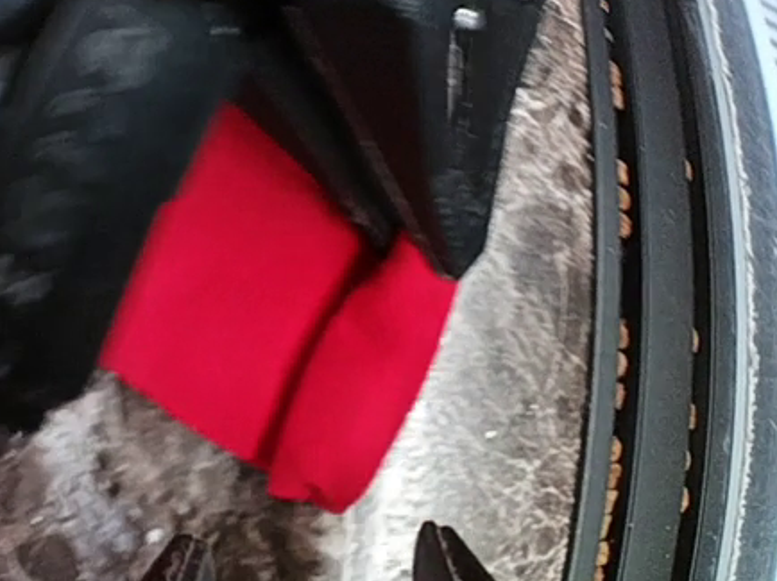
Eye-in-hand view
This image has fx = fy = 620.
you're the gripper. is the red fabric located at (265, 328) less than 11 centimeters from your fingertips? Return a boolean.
true
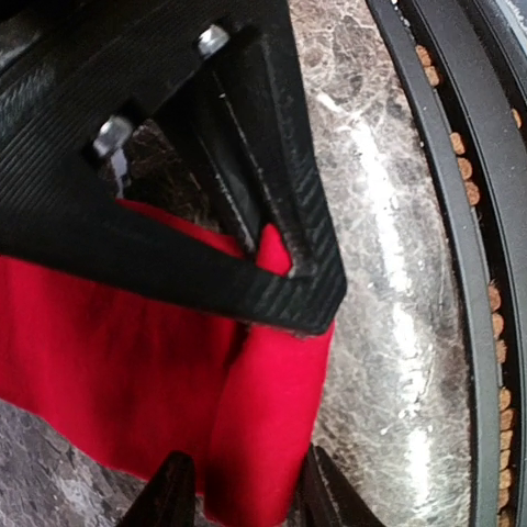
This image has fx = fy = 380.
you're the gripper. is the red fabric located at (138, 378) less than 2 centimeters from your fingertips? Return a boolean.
false
